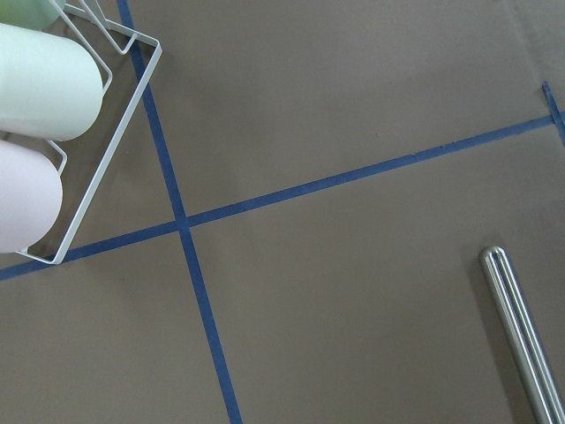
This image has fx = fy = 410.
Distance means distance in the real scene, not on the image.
What's the as-the-crow-flies distance from pixel (x=20, y=357) to pixel (x=547, y=405)?
46.6 centimetres
Report the depth value at pixel (x=547, y=405).
36.9 centimetres
Could you estimate how far pixel (x=390, y=275) is from the camera?
38.7 centimetres
What's the 3D distance pixel (x=321, y=323) to pixel (x=65, y=309)?
22.5 centimetres
How far is pixel (x=321, y=323) from me, looking through this camera?
37.4 centimetres
